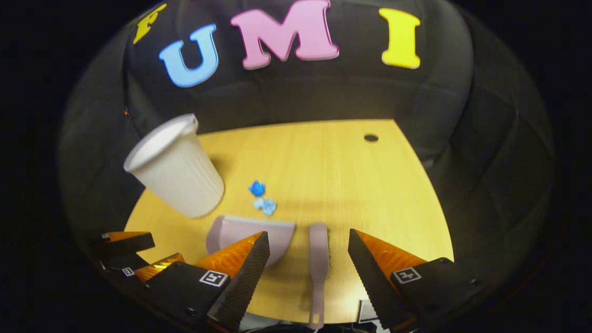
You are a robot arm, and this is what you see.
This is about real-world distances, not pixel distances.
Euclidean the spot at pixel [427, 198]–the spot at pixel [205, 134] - 1.030 meters
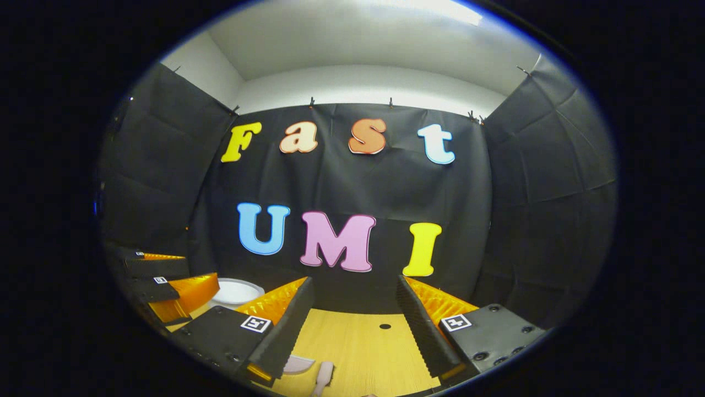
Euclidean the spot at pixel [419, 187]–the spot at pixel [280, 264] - 0.767 meters
